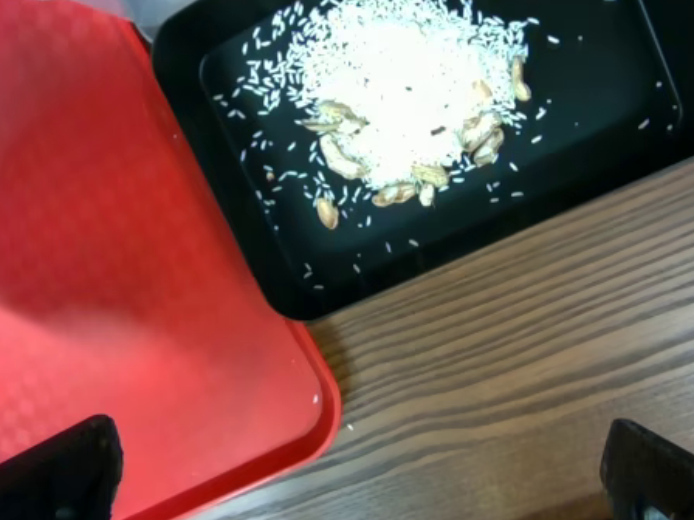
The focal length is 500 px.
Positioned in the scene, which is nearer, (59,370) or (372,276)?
(372,276)

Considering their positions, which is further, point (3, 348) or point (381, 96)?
point (3, 348)

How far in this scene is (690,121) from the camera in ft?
0.88

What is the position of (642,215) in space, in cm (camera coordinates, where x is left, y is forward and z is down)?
(-17.3, 28.8, -2.6)

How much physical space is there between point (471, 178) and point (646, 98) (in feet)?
0.34

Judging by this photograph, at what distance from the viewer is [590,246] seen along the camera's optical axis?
0.30 meters

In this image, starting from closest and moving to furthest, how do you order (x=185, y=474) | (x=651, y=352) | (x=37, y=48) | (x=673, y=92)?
(x=673, y=92)
(x=651, y=352)
(x=37, y=48)
(x=185, y=474)

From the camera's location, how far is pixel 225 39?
0.30m

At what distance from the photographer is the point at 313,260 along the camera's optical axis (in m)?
0.32

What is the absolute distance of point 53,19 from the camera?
323 mm

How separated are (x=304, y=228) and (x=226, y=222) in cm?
4.9

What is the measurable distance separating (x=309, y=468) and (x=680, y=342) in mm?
254

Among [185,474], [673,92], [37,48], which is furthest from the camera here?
[185,474]

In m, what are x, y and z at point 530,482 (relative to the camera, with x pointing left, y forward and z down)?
(-0.121, 0.328, 0.147)

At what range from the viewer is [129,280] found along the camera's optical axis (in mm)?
347

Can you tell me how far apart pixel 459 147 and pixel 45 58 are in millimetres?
272

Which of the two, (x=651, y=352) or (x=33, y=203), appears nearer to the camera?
(x=651, y=352)

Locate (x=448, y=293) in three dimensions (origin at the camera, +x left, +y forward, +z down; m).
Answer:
(-0.064, 0.315, 0.021)

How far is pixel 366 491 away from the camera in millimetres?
348

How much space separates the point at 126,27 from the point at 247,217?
5.51 inches

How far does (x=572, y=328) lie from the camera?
1.004 feet

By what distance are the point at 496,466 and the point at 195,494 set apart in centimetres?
21.5

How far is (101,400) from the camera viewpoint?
369 millimetres
